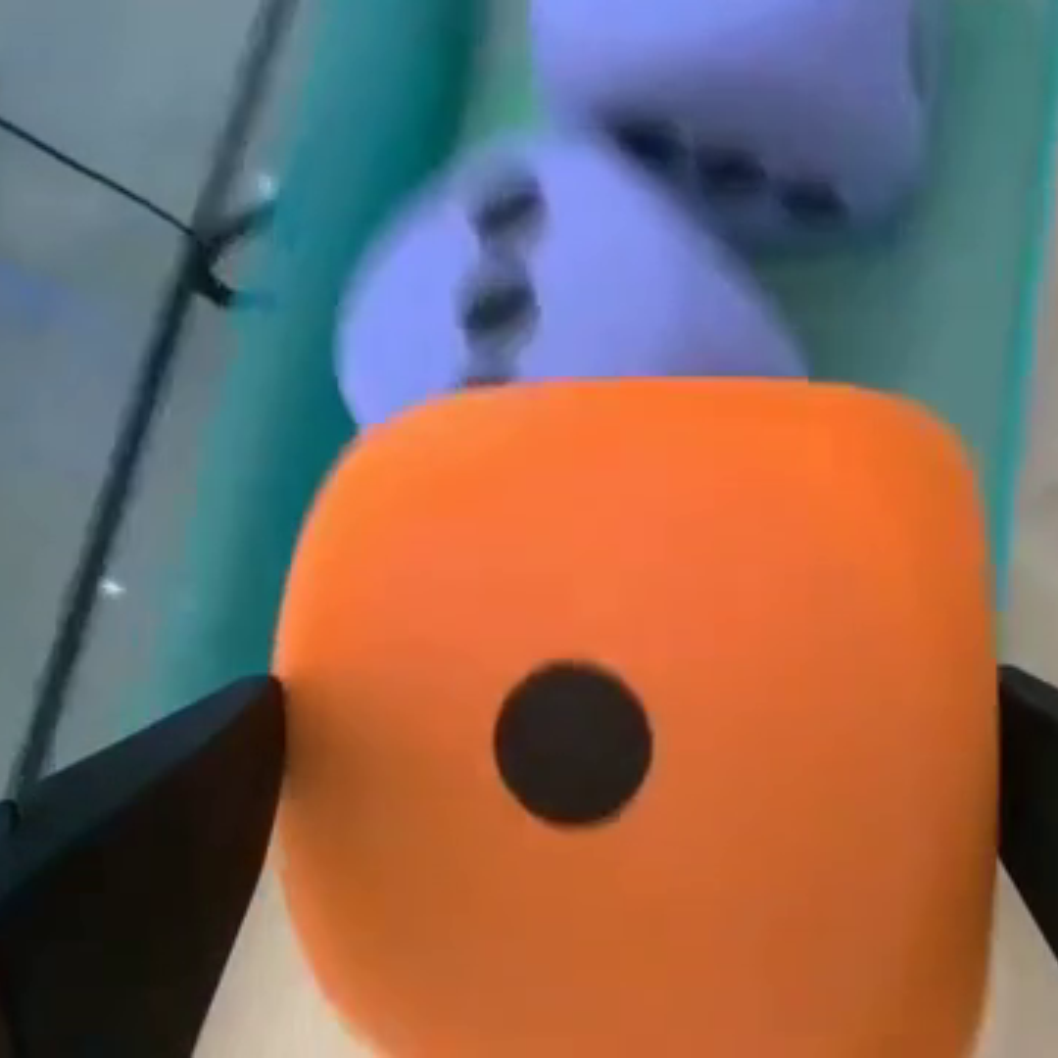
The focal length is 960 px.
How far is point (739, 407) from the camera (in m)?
0.098
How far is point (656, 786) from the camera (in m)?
0.097
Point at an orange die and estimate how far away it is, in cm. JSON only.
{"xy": [633, 794], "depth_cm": 9.7}
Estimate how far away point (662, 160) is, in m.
0.195
